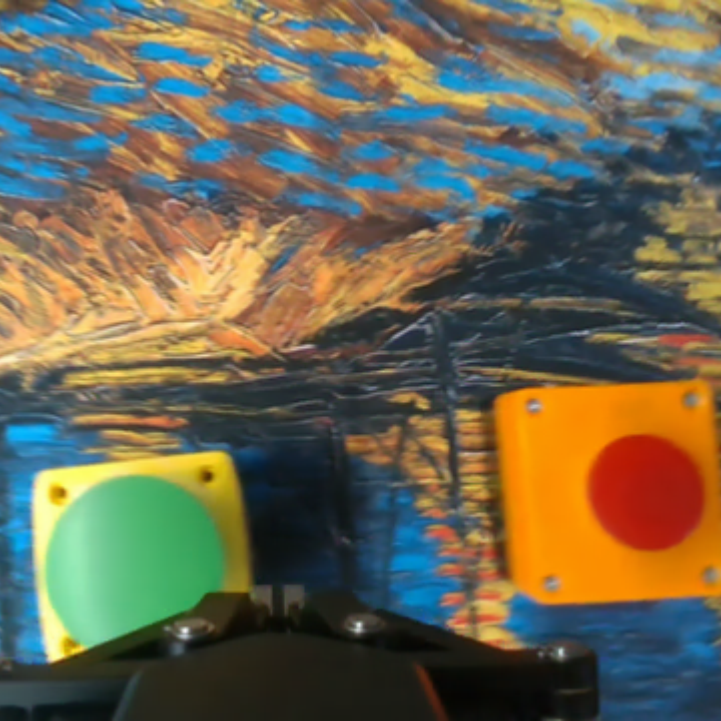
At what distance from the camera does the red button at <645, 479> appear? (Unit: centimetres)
about 30.8 cm
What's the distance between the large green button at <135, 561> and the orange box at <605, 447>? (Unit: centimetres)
about 16.4 cm
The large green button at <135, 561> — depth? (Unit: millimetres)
about 297 mm
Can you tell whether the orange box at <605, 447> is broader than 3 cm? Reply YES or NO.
YES
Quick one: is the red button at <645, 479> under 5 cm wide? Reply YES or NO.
YES
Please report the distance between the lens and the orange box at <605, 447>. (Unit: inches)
about 12.3 in
